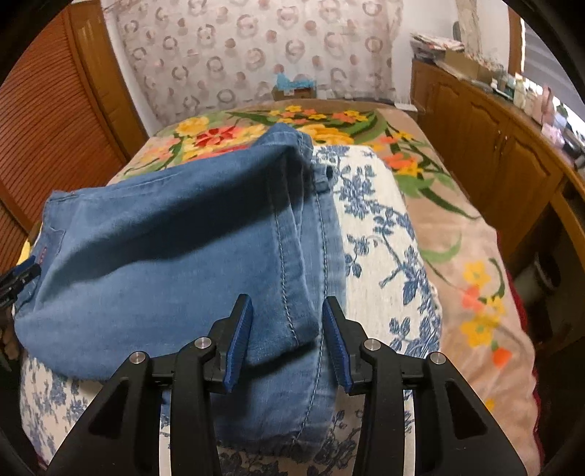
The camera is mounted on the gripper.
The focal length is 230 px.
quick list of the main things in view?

jeans, floral covers, wooden cabinets, patterned curtain, black gripper fingers

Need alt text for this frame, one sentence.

A robot gripper reaches over a pair of blue jeans on a floral-covered surface beside wooden cabinets.

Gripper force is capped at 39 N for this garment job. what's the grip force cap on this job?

39 N

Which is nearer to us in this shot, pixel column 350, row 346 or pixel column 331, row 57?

pixel column 350, row 346

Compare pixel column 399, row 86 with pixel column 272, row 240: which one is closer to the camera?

pixel column 272, row 240

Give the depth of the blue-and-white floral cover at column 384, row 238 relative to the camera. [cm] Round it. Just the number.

16

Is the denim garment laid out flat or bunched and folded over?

It's bunched up and folded over itself.

